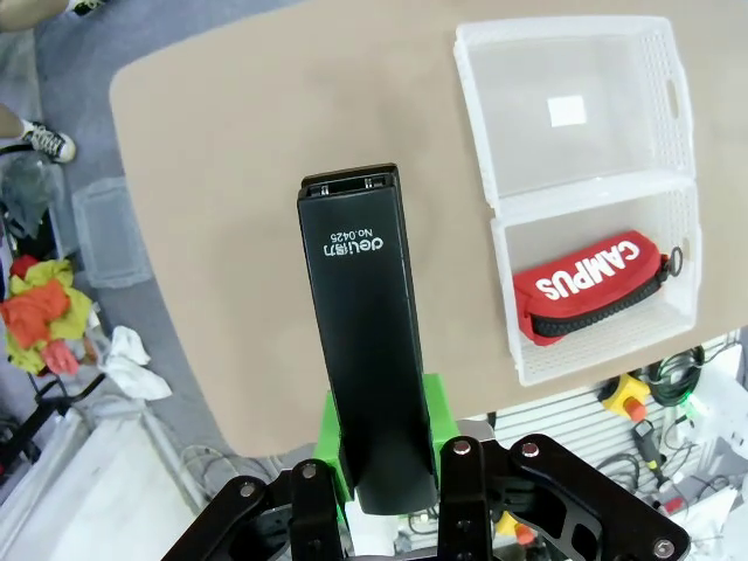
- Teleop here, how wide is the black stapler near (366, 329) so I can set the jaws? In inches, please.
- Roughly 1.0 in.
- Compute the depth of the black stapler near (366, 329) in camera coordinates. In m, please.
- Roughly 0.113 m.
